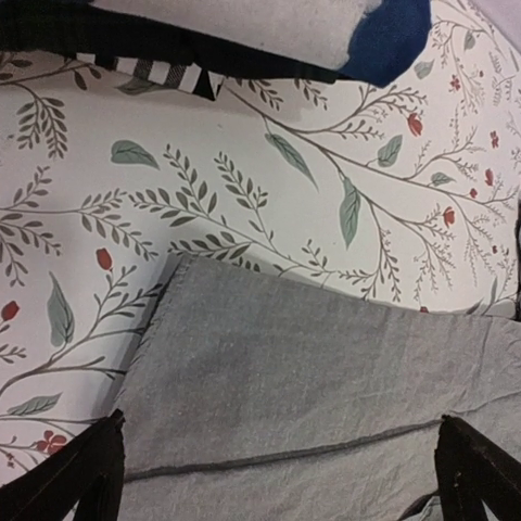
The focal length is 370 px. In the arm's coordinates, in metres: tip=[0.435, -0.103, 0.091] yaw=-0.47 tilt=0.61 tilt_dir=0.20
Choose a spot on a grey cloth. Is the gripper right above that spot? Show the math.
Grey cloth: at (278, 398)
Spot straight below the gripper: (192, 350)
Error right in the picture ≈ 0.048 m
Error up in the picture ≈ -0.036 m
Picture right, in the arm's axes = (cos(yaw), sin(yaw)) = (cos(-0.47), sin(-0.47)) = (0.892, -0.453)
Picture up, in the arm's axes = (-sin(yaw), cos(yaw)) = (0.453, 0.892)
Move = error right × picture right + error up × picture up = 0.048 × (0.892, -0.453) + (-0.036) × (0.453, 0.892) = (0.027, -0.054) m
Target = tip + move = (0.435, -0.103) + (0.027, -0.054) = (0.462, -0.157) m
Distance to move = √(0.027² + (-0.054)²) = 0.060 m
Lined up (within 0.02 m)? 0.060 ≥ 0.02, so no
